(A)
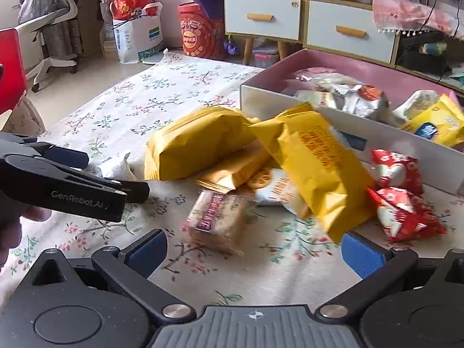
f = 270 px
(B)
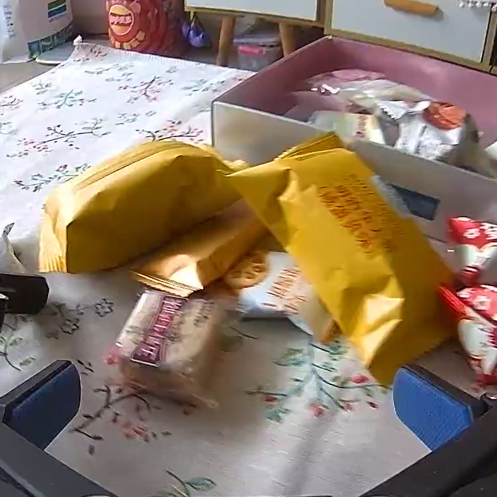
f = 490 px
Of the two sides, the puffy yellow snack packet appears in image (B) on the right.
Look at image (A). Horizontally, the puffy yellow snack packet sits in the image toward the right.
